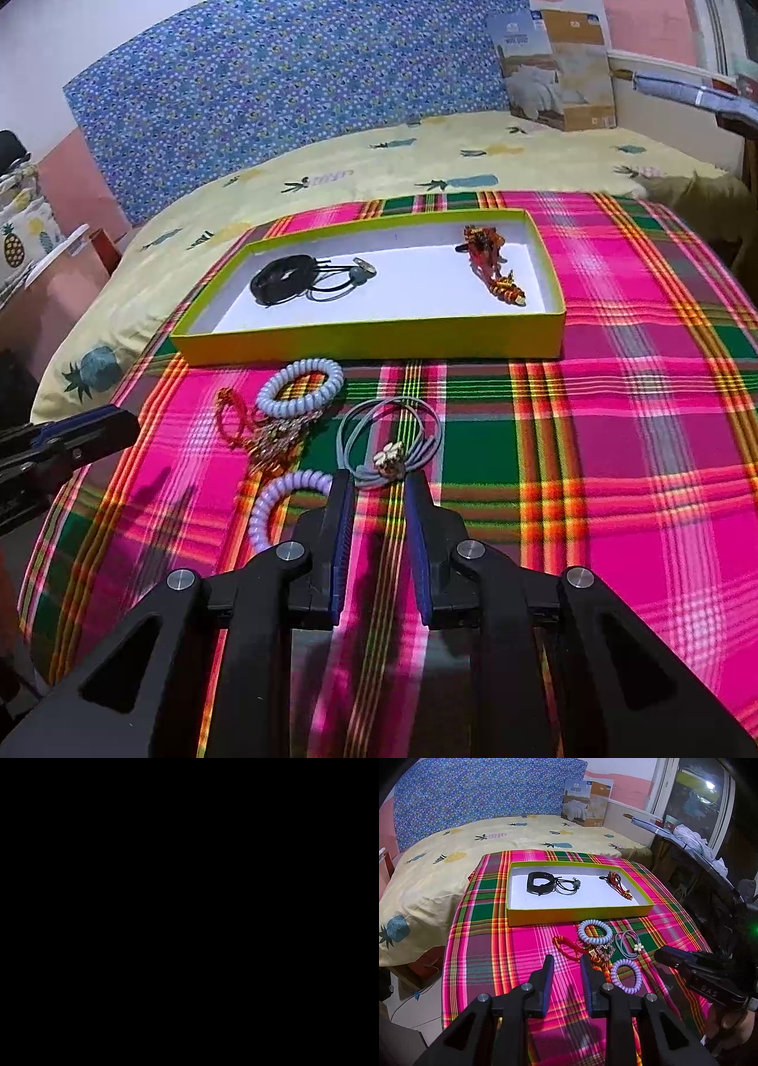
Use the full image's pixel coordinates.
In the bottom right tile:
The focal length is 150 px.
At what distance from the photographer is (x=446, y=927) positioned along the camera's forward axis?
0.35 m

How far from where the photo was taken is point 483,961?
0.519ft

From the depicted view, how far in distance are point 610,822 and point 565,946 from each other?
161.1 centimetres

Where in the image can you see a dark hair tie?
[569, 886]

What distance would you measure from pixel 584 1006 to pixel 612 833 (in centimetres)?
150.4

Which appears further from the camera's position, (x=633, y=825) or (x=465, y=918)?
(x=633, y=825)

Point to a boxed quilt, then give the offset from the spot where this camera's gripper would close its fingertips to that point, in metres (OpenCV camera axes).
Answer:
(588, 803), offset (0.202, -1.141, 0.901)

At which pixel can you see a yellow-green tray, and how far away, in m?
(580, 915), 0.223 m

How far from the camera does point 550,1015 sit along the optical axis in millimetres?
135

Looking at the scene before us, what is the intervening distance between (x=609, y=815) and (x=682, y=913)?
1.43 meters

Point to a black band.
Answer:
(540, 883)

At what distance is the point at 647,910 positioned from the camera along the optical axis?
0.27 metres

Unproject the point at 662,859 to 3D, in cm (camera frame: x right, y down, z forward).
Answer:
(70.0, -45.2, 82.6)

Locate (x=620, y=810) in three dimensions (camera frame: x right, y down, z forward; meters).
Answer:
(0.551, -1.132, 1.104)

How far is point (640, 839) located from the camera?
3.671 feet

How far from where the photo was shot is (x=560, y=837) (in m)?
0.80

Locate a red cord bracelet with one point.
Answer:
[567, 947]

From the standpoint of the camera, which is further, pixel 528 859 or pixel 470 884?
pixel 528 859

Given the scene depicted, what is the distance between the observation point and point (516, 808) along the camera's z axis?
1012 mm

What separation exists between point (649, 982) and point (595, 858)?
39.4 centimetres

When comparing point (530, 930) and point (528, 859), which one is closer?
point (530, 930)

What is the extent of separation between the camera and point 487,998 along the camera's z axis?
0.06 metres

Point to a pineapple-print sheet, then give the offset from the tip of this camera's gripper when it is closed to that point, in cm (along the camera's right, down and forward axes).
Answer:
(450, 869), offset (-43.4, -22.6, 26.1)
